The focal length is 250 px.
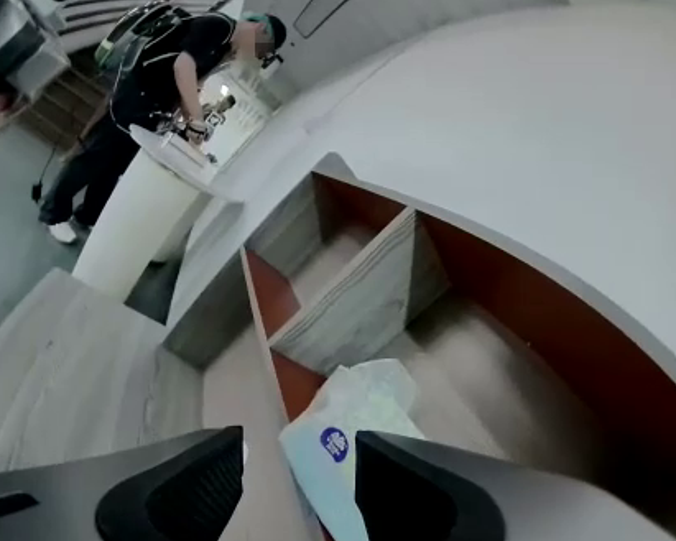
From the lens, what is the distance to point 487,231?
184 mm

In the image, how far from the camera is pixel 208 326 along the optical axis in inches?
21.59

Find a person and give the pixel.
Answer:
[162,76]

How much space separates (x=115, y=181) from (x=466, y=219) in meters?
1.542

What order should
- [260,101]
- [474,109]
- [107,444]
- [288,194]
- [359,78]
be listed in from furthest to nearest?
[260,101] > [359,78] > [474,109] > [288,194] > [107,444]

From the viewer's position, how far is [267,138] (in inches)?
93.86

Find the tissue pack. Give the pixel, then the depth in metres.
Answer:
(342, 444), 0.133 metres

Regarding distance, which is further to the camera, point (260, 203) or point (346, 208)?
point (260, 203)

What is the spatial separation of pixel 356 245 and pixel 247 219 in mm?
780

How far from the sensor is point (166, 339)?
51.1cm

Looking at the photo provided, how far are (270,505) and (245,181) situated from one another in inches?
72.35

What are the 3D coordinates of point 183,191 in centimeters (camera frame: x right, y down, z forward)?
(-58.7, -32.6, 84.2)

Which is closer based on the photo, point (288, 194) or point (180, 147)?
point (288, 194)

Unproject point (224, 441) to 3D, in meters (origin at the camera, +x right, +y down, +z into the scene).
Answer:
(-0.039, 0.061, 0.069)

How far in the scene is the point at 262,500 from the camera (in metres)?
0.259

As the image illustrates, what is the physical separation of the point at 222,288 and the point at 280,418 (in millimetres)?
413

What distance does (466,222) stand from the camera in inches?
7.86

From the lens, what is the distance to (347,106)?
1247 mm

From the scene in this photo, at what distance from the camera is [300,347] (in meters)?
0.264
